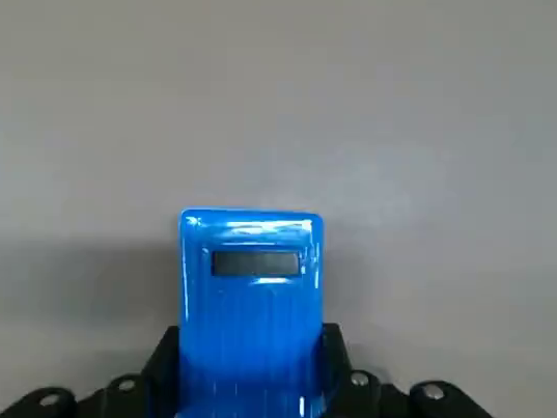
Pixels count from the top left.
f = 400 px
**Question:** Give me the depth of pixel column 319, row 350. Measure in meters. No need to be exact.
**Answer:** 0.14 meters.

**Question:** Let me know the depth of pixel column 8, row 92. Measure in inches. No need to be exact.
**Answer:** 7 inches.

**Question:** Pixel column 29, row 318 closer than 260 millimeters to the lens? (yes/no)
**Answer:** Yes.

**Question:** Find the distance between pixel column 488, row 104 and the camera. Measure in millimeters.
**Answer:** 174 millimeters.

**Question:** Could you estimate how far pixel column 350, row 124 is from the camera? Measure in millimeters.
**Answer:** 173 millimeters.

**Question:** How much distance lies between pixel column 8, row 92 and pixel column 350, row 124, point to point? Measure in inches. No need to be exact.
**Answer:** 6 inches.

